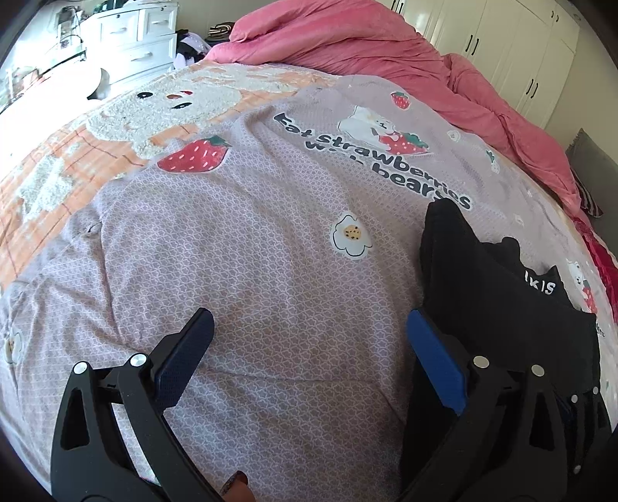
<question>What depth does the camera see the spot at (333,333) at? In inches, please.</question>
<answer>4.8 inches</answer>
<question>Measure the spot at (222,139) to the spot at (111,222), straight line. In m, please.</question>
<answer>0.124 metres</answer>
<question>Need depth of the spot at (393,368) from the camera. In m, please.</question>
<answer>0.114 metres</answer>
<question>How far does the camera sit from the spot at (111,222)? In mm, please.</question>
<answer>126 millimetres</answer>
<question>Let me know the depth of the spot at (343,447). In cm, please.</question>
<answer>8.4 centimetres</answer>
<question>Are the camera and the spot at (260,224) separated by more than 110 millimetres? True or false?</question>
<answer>true</answer>
